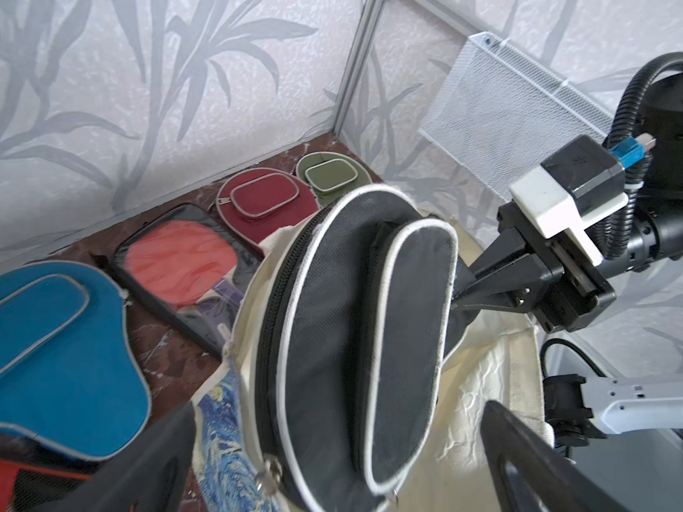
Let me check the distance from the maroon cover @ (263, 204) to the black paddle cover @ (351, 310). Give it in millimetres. 472
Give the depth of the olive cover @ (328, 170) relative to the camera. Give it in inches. 28.5
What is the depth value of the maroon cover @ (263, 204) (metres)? 0.569
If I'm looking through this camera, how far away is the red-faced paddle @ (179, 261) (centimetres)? 47.7
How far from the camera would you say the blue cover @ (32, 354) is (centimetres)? 35.0
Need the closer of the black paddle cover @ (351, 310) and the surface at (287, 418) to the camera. surface at (287, 418)
